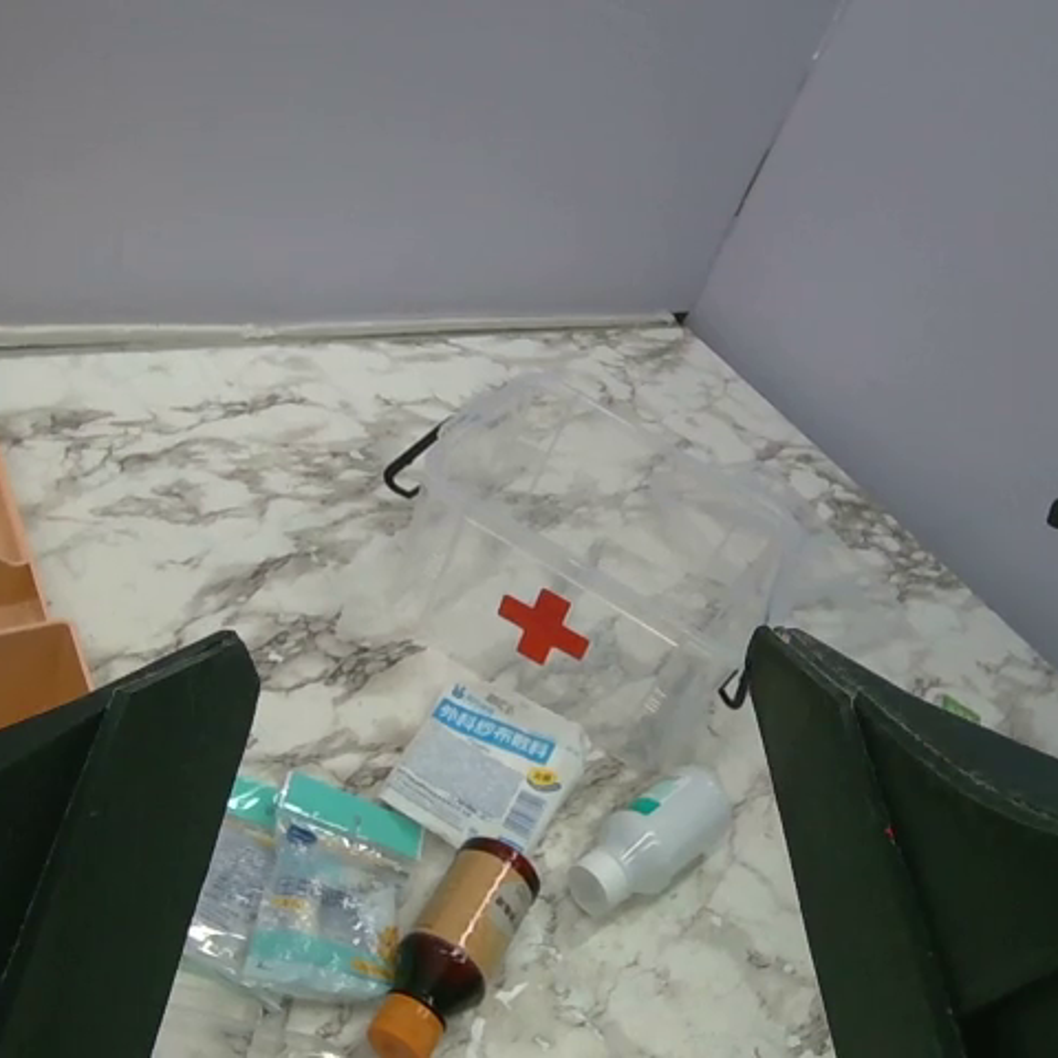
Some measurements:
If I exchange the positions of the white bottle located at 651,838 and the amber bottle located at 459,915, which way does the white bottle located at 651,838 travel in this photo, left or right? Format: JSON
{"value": "left"}

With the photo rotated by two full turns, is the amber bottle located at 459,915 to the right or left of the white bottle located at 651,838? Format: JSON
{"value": "left"}

